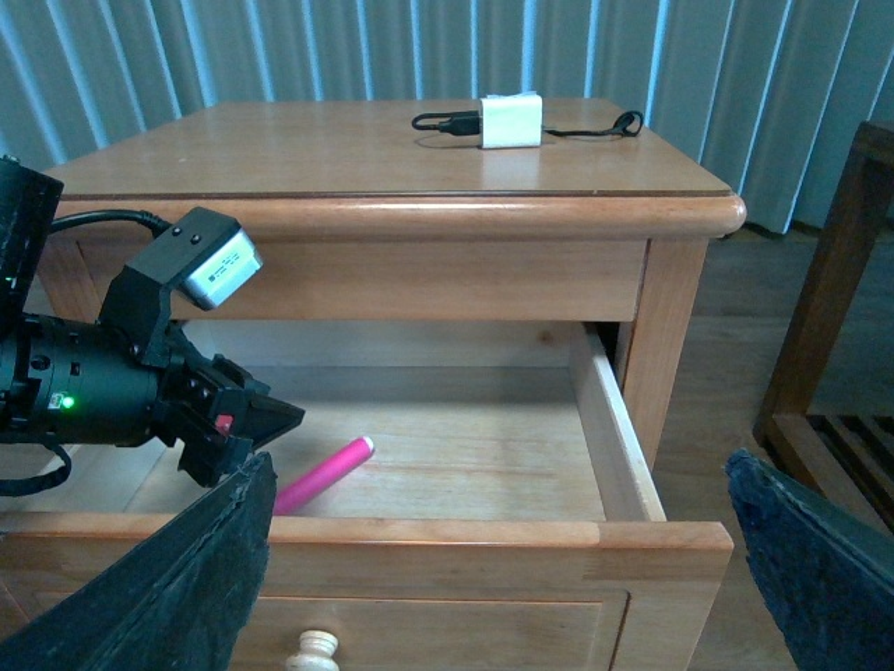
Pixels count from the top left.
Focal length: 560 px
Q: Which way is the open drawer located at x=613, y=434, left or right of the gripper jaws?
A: right
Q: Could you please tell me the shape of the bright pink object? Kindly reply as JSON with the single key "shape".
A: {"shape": "cylinder"}
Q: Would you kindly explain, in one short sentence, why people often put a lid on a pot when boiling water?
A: A lid traps heat, so the water boils sooner and less energy is used.
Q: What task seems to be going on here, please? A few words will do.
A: Handling an item at a drawer
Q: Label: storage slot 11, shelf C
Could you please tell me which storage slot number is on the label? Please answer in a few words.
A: Storage slot 11
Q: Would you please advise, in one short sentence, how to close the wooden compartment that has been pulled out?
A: Make sure nothing is in the way, then push its front panel in gently and evenly.
